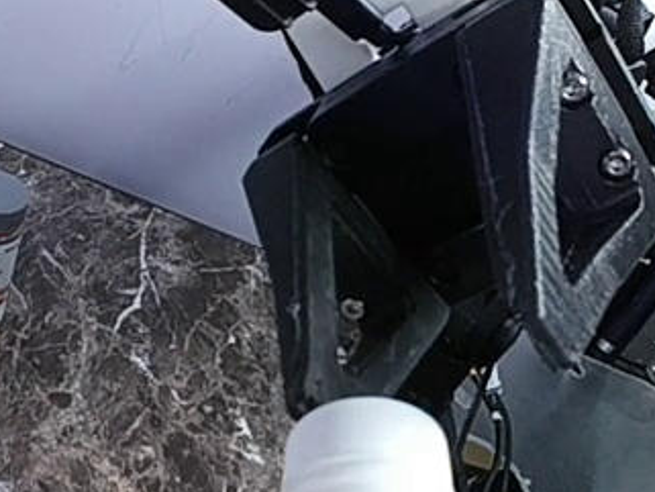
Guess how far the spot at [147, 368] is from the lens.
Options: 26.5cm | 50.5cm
50.5cm
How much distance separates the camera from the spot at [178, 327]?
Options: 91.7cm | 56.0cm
56.0cm
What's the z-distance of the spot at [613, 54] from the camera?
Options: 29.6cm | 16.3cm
16.3cm
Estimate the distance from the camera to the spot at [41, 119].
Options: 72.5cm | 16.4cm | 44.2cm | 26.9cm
72.5cm
